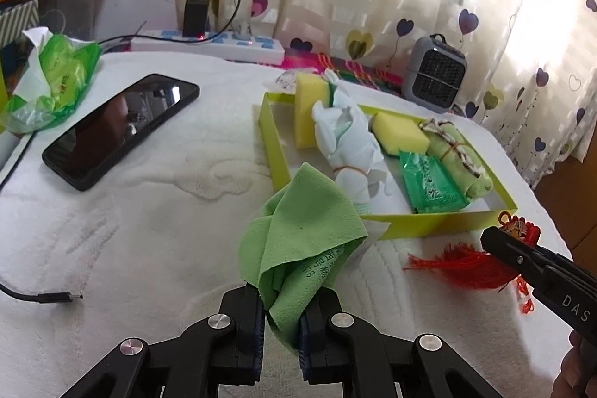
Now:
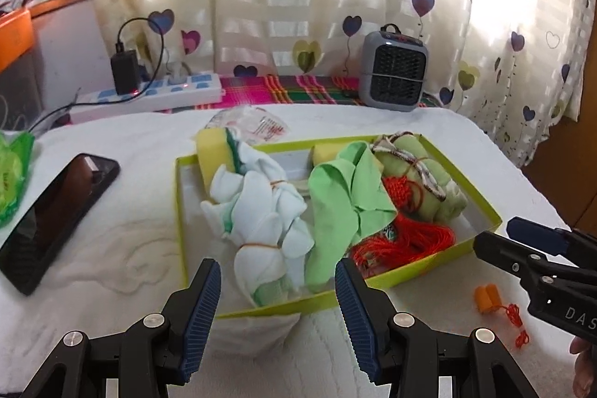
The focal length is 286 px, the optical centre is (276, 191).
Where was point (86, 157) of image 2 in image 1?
[161, 77]
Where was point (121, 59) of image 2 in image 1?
[196, 4]
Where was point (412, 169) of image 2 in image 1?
[452, 150]
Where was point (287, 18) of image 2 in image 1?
[349, 7]
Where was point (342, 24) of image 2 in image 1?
[396, 24]
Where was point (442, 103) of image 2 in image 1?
[466, 116]
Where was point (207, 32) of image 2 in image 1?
[275, 1]
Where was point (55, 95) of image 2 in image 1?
[109, 26]
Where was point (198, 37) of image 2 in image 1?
[265, 3]
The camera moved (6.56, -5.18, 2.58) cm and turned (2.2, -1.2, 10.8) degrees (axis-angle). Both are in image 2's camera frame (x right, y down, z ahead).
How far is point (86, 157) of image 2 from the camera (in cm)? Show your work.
In image 1: (161, 77)
Lens distortion: too large to triangulate
Depth by eye ≈ 25.8 cm
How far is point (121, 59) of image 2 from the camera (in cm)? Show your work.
In image 1: (196, 4)
Lens distortion: too large to triangulate
Depth by eye ≈ 34.9 cm
